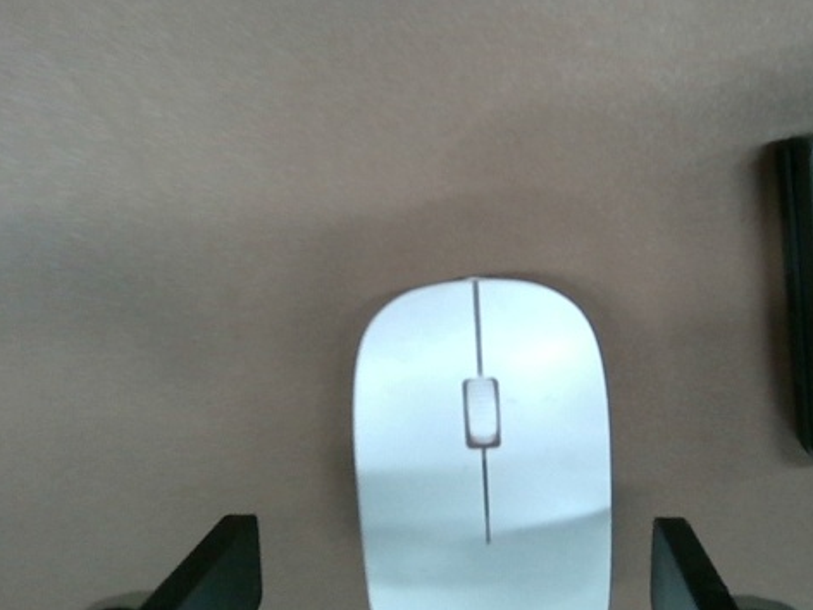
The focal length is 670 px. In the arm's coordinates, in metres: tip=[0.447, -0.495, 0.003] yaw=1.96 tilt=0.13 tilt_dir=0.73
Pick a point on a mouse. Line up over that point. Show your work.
Mouse: at (483, 426)
Going straight down, the gripper lands at: (456, 556)
Offset right in the image ≈ 0.008 m
Offset up in the image ≈ 0.041 m
Image right, in the arm's axes = (cos(yaw), sin(yaw)) = (cos(1.96), sin(1.96)) = (-0.379, 0.925)
Image up, in the arm's axes = (-sin(yaw), cos(yaw)) = (-0.925, -0.379)
Move = offset right * image right + offset up * image up = 0.008 * (-0.379, 0.925) + 0.041 * (-0.925, -0.379) = (-0.041, -0.008) m
Target = tip + move = (0.447, -0.495) + (-0.041, -0.008) = (0.406, -0.503) m
Distance to move = sqrt((-0.041)^2 + (-0.008)^2) = 0.042 m
Lined up before moving (within 0.02 m)? 0.042 >= 0.02, so no
